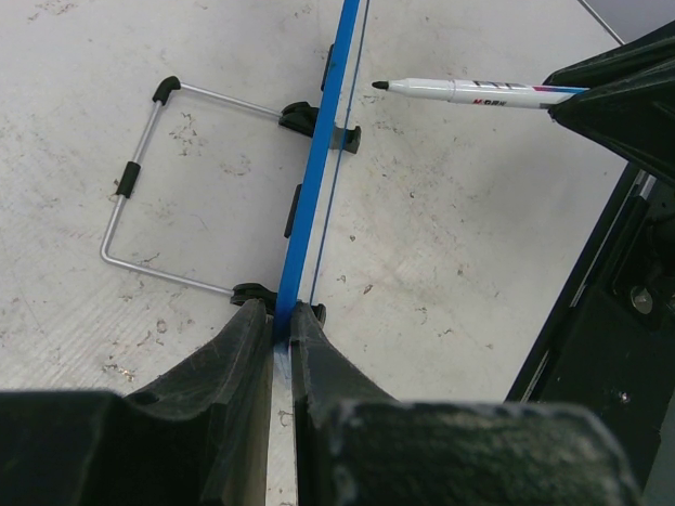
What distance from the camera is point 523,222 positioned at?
48.2 centimetres

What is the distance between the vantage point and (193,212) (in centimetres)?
34.9

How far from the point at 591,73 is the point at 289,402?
22.0 cm

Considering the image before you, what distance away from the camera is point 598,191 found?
53.9 centimetres

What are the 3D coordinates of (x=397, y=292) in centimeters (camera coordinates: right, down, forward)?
(4.9, 3.3, 40.2)

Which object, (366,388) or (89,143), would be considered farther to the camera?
(89,143)

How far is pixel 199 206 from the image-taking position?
0.352 meters

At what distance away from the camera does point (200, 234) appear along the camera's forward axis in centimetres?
34.7

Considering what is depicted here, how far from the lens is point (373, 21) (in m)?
0.476

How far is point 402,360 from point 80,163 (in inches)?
11.43

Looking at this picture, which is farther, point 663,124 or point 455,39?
point 455,39

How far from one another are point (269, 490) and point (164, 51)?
36.8 centimetres

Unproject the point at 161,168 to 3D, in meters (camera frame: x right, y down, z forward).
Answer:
(-0.134, -0.065, 0.348)

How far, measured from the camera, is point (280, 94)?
1.339 feet

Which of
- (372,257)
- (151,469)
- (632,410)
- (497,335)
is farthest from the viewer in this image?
(632,410)

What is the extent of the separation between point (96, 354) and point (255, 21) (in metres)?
0.315

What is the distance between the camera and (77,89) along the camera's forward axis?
1.108 feet

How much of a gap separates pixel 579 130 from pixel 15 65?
0.370 metres

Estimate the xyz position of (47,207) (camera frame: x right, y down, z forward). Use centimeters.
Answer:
(-20.2, -3.2, 30.7)

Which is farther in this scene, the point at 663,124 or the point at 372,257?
the point at 372,257

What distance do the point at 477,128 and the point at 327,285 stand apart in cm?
24.2

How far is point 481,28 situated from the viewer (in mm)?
536

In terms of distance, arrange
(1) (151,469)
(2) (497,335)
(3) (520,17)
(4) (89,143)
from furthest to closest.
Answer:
(3) (520,17)
(2) (497,335)
(4) (89,143)
(1) (151,469)
